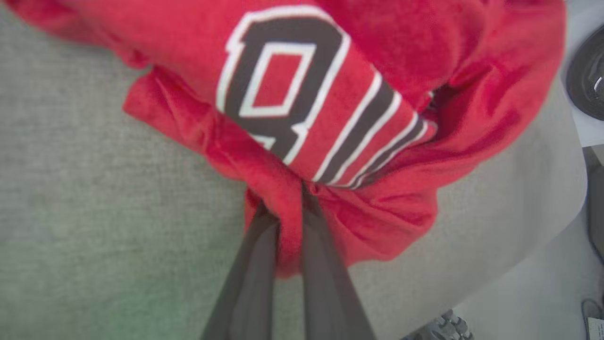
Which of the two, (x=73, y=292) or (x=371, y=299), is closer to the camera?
(x=73, y=292)

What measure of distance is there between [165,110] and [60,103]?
1.49 inches

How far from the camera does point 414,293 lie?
150 millimetres

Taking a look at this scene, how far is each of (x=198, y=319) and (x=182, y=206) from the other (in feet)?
0.156

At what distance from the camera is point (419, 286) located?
152 mm

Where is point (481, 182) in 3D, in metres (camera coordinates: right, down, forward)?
(0.143, 0.015, 0.177)

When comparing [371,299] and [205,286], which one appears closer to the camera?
[205,286]

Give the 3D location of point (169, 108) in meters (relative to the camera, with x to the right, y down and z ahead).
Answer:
(-0.049, -0.020, 0.086)

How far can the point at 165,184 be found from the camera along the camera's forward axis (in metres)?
0.092

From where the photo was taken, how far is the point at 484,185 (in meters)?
0.180

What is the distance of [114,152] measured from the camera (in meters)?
0.086

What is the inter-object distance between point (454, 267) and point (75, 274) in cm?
22.0

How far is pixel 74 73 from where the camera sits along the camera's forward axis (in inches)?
3.26

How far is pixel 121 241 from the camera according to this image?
0.279 ft

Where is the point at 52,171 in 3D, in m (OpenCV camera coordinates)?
(-0.089, 0.003, 0.078)

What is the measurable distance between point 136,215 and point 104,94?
0.048 m

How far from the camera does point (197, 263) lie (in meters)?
0.095

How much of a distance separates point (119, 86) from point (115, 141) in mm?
22

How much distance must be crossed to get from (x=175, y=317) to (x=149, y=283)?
0.059 ft

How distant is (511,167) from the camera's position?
0.193 meters
